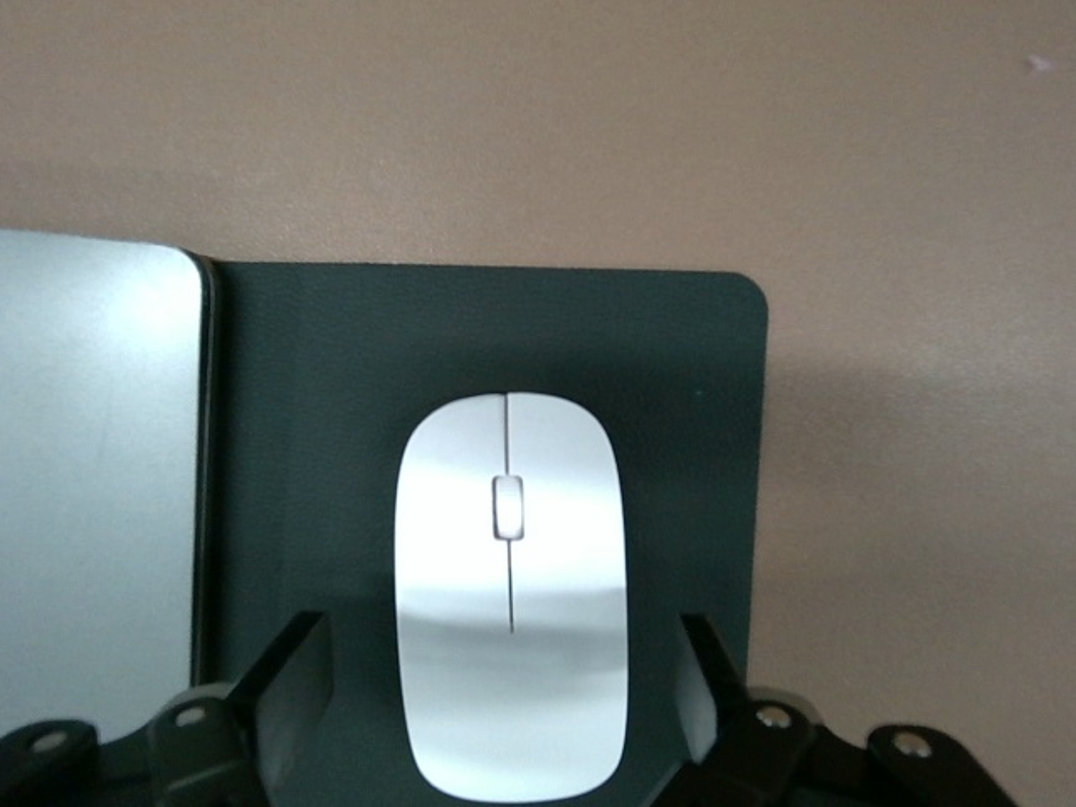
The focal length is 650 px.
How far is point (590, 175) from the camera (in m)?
0.174
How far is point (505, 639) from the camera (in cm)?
16.8
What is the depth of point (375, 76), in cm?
17.0
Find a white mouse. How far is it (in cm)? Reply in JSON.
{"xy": [510, 516], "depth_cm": 16.9}
